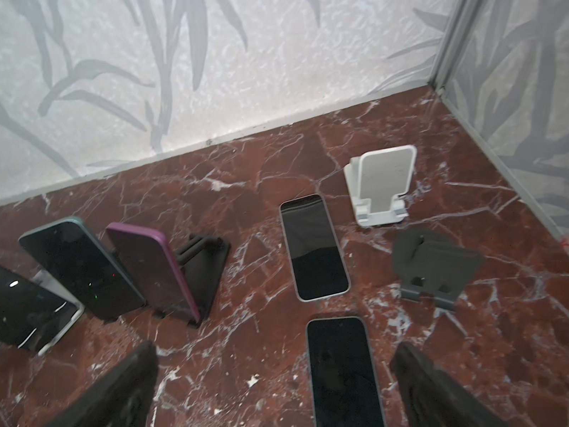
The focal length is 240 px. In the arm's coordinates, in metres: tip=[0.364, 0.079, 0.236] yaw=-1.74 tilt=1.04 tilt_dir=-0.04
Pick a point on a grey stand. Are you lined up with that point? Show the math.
Grey stand: at (431, 266)
Where the gripper would land, going straight down: (310, 367)
Offset right in the picture ≈ 0.143 m
Offset up in the picture ≈ 0.087 m
Picture right, in the arm's axes = (cos(yaw), sin(yaw)) = (cos(-1.74), sin(-1.74)) = (-0.168, -0.986)
Picture up, in the arm's axes = (-sin(yaw), cos(yaw)) = (0.986, -0.168)
Move = offset right × picture right + offset up × picture up = 0.143 × (-0.168, -0.986) + 0.087 × (0.986, -0.168) = (0.062, -0.156) m
Target = tip + move = (0.364, 0.079) + (0.062, -0.156) = (0.426, -0.077) m
Distance to move = √(0.062² + (-0.156)²) = 0.168 m
Lined up (within 0.02 m)? 0.168 ≥ 0.02, so no
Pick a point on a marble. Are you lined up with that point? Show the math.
Marble: at (261, 246)
Where the gripper would land, going straight down: (310, 367)
Offset right in the picture ≈ -0.061 m
Offset up in the picture ≈ 0.151 m
Picture right, in the arm's axes = (cos(yaw), sin(yaw)) = (cos(-1.74), sin(-1.74)) = (-0.168, -0.986)
Picture up, in the arm's axes = (-sin(yaw), cos(yaw)) = (0.986, -0.168)
Move = offset right × picture right + offset up × picture up = -0.061 × (-0.168, -0.986) + 0.151 × (0.986, -0.168) = (0.159, 0.035) m
Target = tip + move = (0.364, 0.079) + (0.159, 0.035) = (0.523, 0.114) m
Distance to move = √(0.159² + 0.035²) = 0.163 m
Lined up (within 0.02 m)? 0.163 ≥ 0.02, so no
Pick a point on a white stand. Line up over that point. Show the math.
White stand: at (381, 185)
Where the gripper would land, going straight down: (310, 367)
Offset right in the picture ≈ 0.113 m
Offset up in the picture ≈ 0.191 m
Picture right, in the arm's axes = (cos(yaw), sin(yaw)) = (cos(-1.74), sin(-1.74)) = (-0.168, -0.986)
Picture up, in the arm's axes = (-sin(yaw), cos(yaw)) = (0.986, -0.168)
Move = offset right × picture right + offset up × picture up = 0.113 × (-0.168, -0.986) + 0.191 × (0.986, -0.168) = (0.169, -0.144) m
Target = tip + move = (0.364, 0.079) + (0.169, -0.144) = (0.533, -0.065) m
Distance to move = √(0.169² + (-0.144)²) = 0.222 m
Lined up to begin with (within 0.02 m)? 0.222 ≥ 0.02, so no
